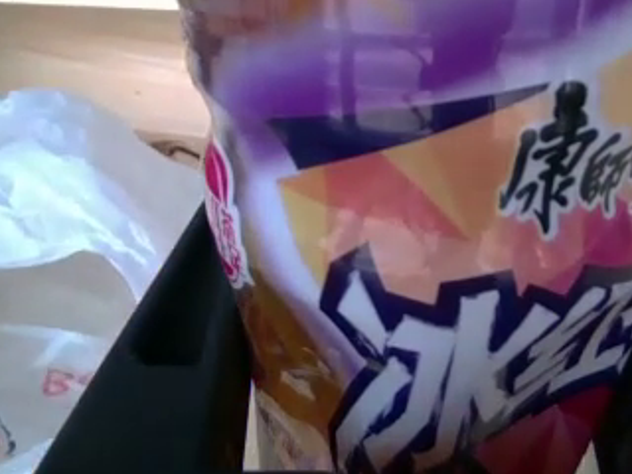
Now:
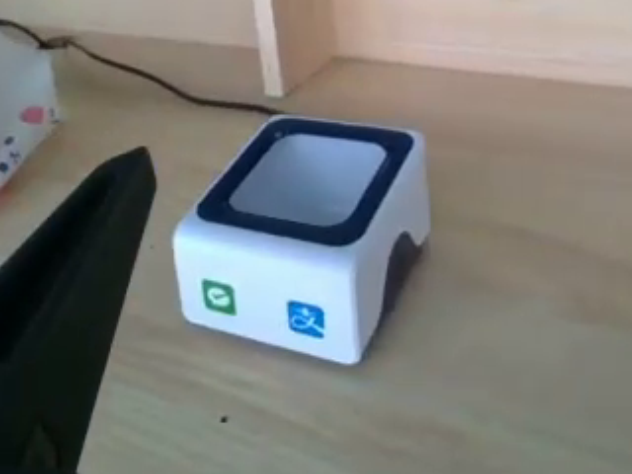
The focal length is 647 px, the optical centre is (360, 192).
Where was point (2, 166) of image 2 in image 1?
hidden
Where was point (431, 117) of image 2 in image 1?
out of view
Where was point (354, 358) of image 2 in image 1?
out of view
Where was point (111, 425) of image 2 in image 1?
out of view
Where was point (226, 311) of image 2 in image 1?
out of view
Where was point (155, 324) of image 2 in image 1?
out of view
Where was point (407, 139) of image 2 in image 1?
out of view
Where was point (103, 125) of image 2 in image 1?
hidden
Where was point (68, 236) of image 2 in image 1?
on the gripper
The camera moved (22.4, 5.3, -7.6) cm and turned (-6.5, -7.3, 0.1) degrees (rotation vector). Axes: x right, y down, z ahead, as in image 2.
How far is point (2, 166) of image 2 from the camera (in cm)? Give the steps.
Same point in image 1: hidden, so can't triangulate
Depth ≈ 46.7 cm
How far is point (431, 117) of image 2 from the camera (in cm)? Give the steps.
Same point in image 1: out of view, so can't triangulate
Depth ≈ 51.4 cm
